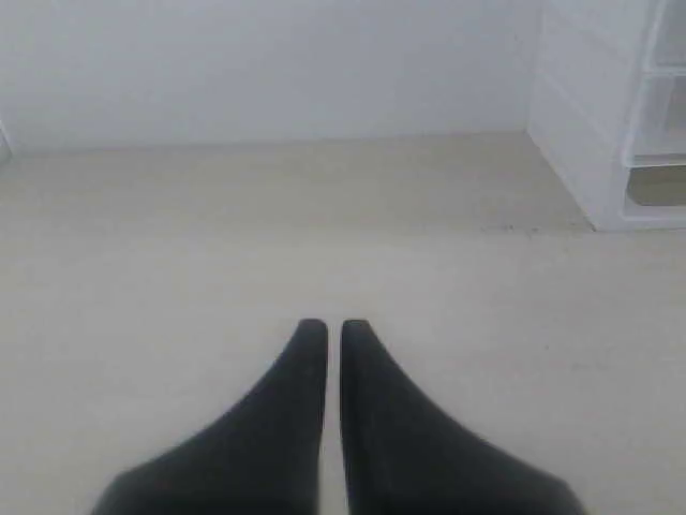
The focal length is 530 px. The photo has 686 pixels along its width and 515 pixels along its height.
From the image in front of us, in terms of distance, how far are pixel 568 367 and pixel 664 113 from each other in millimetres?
221

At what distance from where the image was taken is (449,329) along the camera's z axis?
0.374 metres

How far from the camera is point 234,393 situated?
1.142 ft

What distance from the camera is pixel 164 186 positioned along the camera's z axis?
63.4 centimetres

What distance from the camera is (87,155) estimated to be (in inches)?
29.35

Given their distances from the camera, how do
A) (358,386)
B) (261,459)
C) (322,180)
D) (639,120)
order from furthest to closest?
(322,180)
(639,120)
(358,386)
(261,459)

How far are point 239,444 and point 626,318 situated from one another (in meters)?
0.363

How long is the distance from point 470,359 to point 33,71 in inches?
23.90

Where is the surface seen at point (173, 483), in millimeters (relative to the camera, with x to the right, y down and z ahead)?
(-18, 27, 57)

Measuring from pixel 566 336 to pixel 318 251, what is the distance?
0.710 feet

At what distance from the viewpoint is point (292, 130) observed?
669mm

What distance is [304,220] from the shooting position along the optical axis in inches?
20.71

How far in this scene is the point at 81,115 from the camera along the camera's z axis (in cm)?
66.7

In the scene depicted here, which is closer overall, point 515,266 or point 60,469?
point 60,469

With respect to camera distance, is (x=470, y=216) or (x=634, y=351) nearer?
(x=634, y=351)

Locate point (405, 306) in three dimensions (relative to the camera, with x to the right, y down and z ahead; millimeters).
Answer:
(49, 55, 400)

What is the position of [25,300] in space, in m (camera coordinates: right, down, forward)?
(-0.278, 0.059, 0.469)

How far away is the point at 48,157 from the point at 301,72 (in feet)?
1.259

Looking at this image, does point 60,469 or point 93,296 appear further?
point 93,296

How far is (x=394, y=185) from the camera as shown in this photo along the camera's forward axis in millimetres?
568

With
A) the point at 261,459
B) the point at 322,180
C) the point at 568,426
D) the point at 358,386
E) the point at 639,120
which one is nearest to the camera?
the point at 261,459

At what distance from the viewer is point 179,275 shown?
0.473 metres

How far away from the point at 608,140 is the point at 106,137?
577 millimetres
